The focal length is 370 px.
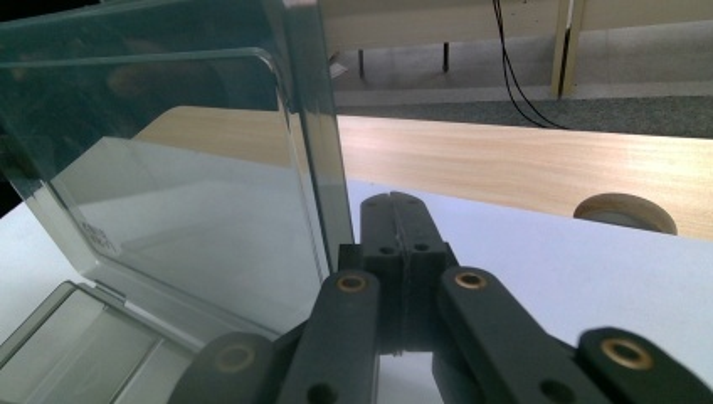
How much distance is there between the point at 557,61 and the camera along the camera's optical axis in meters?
1.217

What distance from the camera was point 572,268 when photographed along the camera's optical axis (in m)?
0.182

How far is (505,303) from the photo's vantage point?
2.45 inches

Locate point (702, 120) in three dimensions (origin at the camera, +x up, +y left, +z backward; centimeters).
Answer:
(24.3, -104.5, -109.7)

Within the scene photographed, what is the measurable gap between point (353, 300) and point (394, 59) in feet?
6.441

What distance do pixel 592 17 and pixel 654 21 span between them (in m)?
0.156

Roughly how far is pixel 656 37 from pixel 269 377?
191.6 centimetres

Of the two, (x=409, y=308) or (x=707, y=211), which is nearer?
(x=409, y=308)

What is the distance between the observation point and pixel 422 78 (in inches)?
65.94

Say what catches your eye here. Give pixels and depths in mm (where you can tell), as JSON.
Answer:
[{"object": "round disc", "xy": [624, 211], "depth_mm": 222}, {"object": "lid", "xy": [185, 169]}]

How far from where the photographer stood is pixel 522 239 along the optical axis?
201mm

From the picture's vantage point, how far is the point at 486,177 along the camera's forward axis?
0.884 feet

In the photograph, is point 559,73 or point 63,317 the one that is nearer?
point 63,317

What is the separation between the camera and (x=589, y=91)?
1.309m

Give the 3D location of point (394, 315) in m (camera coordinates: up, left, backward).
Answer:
(-0.025, -0.008, -0.079)

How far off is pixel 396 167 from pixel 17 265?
338mm

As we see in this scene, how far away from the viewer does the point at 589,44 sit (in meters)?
1.497

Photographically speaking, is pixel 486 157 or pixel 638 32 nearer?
pixel 486 157
